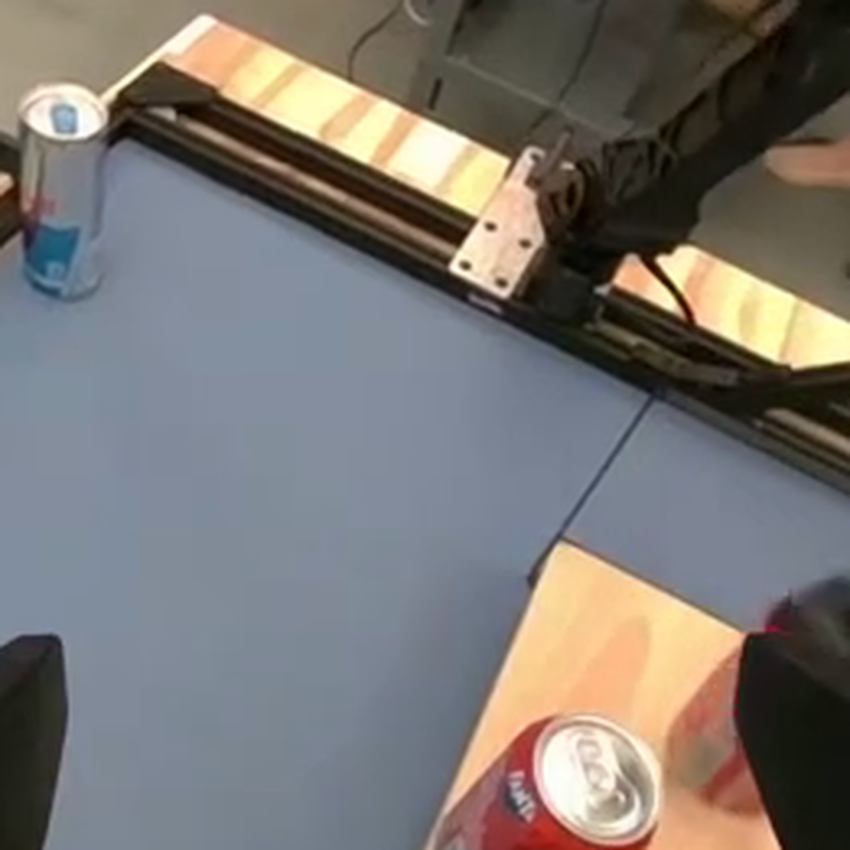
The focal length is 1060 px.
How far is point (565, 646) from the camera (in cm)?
59.5
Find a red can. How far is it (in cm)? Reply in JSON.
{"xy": [552, 819], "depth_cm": 40.1}
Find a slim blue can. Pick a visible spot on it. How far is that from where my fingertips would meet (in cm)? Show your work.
Where the fingertips would meet: pixel (403, 684), depth ~ 11.0 cm
Slim blue can: pixel (60, 109), depth ~ 64.7 cm
Ahead = object depth - fingertip depth = 64.7 - 11.0 = 53.7 cm
Right of the fingertips ~ -16.1 cm
Down from the fingertips ~ -26.0 cm
Total distance = sqrt(ahead**2 + right**2 + down**2) = sqrt(53.7**2 + (-16.1)**2 + (-26.0)**2) = 61.8 cm
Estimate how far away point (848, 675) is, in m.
0.093
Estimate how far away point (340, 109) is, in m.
0.954
